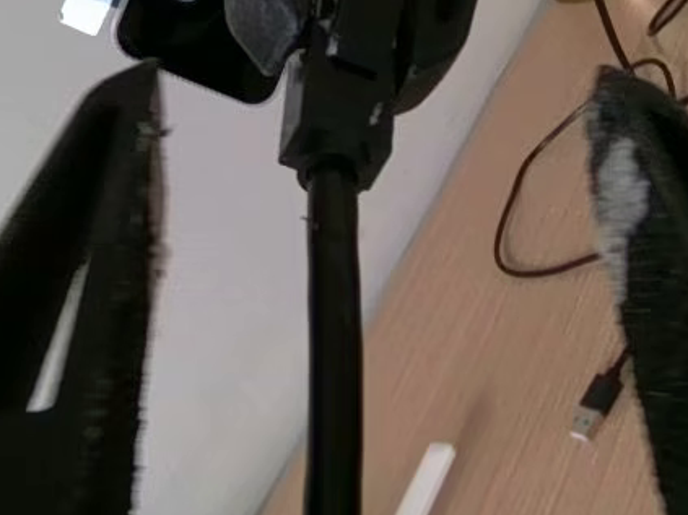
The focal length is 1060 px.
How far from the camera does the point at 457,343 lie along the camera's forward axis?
54.3 cm

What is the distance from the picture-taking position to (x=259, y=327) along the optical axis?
0.569m

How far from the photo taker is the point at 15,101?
1.641 feet

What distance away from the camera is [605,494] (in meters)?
0.423

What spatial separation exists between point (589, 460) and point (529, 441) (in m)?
0.034

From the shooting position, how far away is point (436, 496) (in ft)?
1.575

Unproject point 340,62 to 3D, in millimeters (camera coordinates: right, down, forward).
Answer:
(0, -22, 120)

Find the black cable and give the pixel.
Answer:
(327, 322)

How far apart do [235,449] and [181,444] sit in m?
0.031

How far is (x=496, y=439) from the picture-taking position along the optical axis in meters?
0.479

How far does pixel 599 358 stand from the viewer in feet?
1.551

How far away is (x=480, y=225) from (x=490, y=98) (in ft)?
0.406

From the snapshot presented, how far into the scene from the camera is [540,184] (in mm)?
584

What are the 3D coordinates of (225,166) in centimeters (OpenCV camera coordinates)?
(-6.4, -5.0, 56.7)
